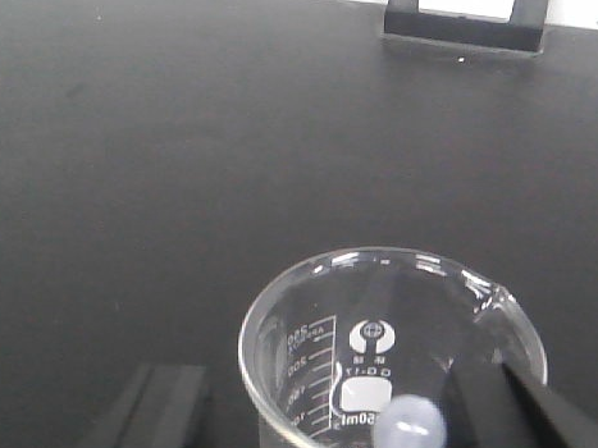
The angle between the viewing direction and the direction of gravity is 54°.
